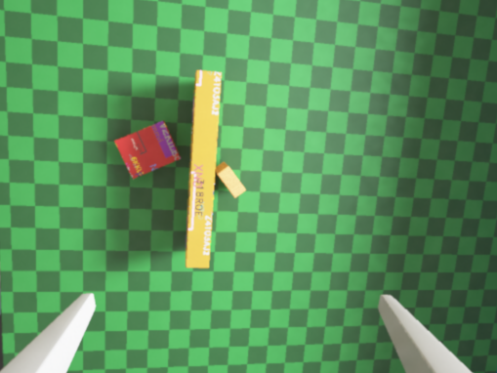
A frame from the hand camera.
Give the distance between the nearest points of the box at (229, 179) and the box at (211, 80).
7mm.

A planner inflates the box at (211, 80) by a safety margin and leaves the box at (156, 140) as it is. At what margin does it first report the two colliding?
14mm.

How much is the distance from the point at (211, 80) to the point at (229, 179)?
135mm.

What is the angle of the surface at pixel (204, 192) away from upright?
90°.

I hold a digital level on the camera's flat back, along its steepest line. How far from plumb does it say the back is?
76°.

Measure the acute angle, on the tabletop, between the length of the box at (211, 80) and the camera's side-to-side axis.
85°.

